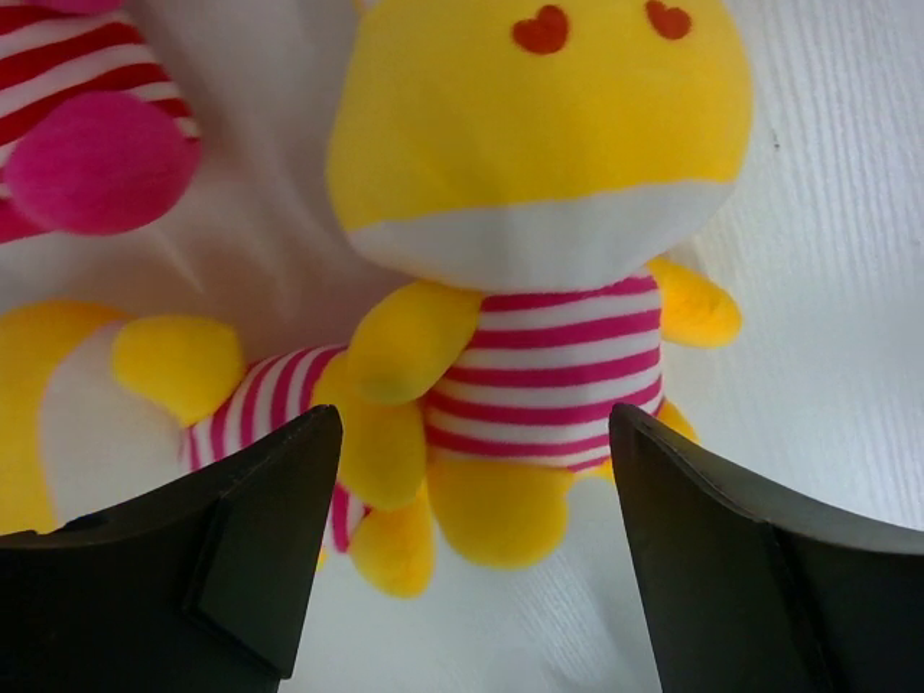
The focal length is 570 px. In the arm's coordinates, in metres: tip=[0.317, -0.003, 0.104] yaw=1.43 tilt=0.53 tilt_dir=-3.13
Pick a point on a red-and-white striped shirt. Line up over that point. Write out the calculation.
Red-and-white striped shirt: at (530, 393)
Going straight down, the gripper lands at: (478, 392)
Gap right in the image: about 0.015 m
Gap up in the image: about 0.000 m
Image right, in the arm's axes = (cos(yaw), sin(yaw)) = (cos(1.43), sin(1.43)) = (0.140, 0.990)
Image up, in the arm's axes = (-sin(yaw), cos(yaw)) = (-0.990, 0.140)
Move = gap right * image right + gap up * image up = 0.015 * (0.140, 0.990) + 0.000 * (-0.990, 0.140) = (0.002, 0.015) m
Goal = tip + move = (0.317, -0.003) + (0.002, 0.015) = (0.319, 0.012) m
Distance to move = sqrt(0.002^2 + 0.015^2) = 0.015 m
Lined up before moving (within 0.02 m)? 0.015 < 0.02, so yes
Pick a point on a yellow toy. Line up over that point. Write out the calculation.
Yellow toy: at (527, 147)
Going straight down, the gripper lands at: (478, 392)
Gap right in the image: about 0.013 m
Gap up in the image: about 0.067 m
Image right, in the arm's axes = (cos(yaw), sin(yaw)) = (cos(1.43), sin(1.43)) = (0.140, 0.990)
Image up, in the arm's axes = (-sin(yaw), cos(yaw)) = (-0.990, 0.140)
Move = gap right * image right + gap up * image up = 0.013 * (0.140, 0.990) + 0.067 * (-0.990, 0.140) = (-0.065, 0.022) m
Goal = tip + move = (0.317, -0.003) + (-0.065, 0.022) = (0.252, 0.019) m
Distance to move = sqrt((-0.065)^2 + 0.022^2) = 0.069 m
Lined up before moving (within 0.02 m)? 0.069 >= 0.02, so no
